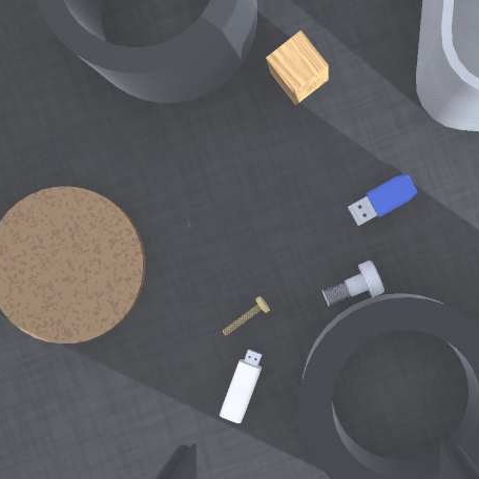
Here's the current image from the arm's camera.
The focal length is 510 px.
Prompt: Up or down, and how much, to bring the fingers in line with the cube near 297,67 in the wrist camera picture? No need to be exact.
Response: Up: 16 centimetres.

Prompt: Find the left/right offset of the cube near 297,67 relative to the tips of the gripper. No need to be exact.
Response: Left: 1 centimetre.

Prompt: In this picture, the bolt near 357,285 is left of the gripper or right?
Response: Right.

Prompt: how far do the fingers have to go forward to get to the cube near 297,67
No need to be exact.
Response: Roughly 12 centimetres.

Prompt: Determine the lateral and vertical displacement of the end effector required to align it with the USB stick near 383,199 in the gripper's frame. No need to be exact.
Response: Right: 4 centimetres / up: 9 centimetres.

